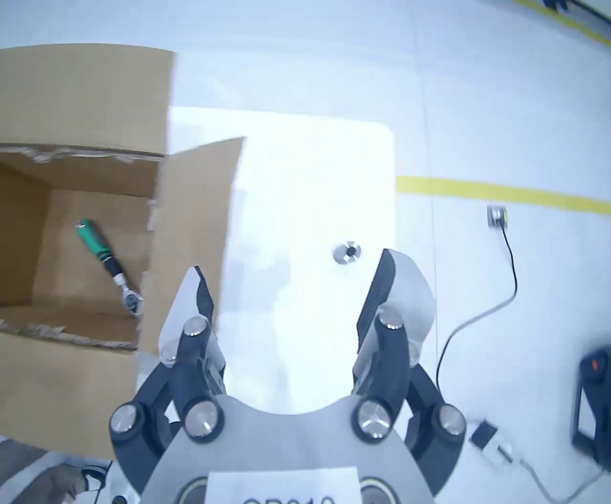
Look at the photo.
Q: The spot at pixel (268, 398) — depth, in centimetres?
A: 41.3 centimetres.
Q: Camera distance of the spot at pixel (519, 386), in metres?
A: 1.030 metres.
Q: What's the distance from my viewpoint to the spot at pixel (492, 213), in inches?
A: 45.6 inches.
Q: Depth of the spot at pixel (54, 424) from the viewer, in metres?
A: 0.242 metres.
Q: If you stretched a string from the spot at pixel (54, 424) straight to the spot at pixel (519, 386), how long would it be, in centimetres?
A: 163.2 centimetres.
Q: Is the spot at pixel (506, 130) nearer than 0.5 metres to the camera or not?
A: Nope.
